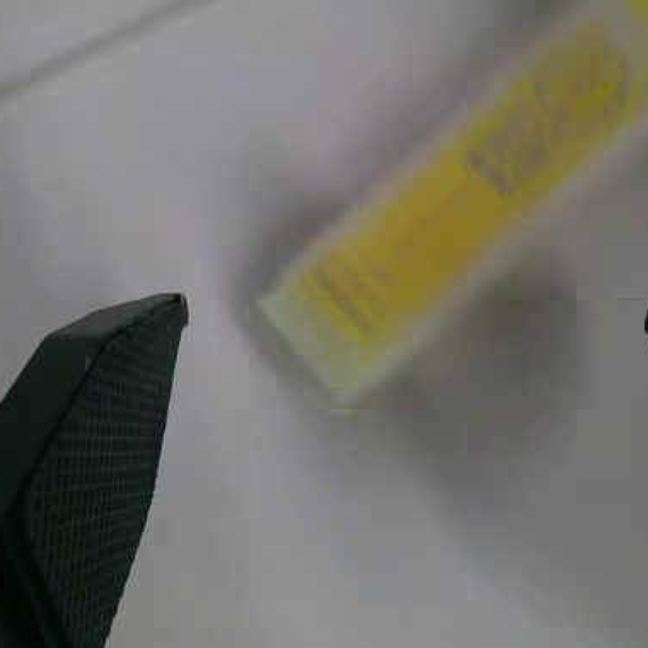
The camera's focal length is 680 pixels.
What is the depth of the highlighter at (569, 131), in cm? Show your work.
Real size ≈ 2.3 cm
Edges: (512, 65), (603, 169)
Size in pixels = sqrt((603 - 512)^2 + (169 - 65)^2) = 138 px
Distance = focal length * real size / size in pixels = 680 * 2.3 / 138 = 11.3 cm
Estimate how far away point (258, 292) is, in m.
0.129
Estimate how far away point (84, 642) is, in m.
0.066
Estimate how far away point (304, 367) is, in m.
0.123
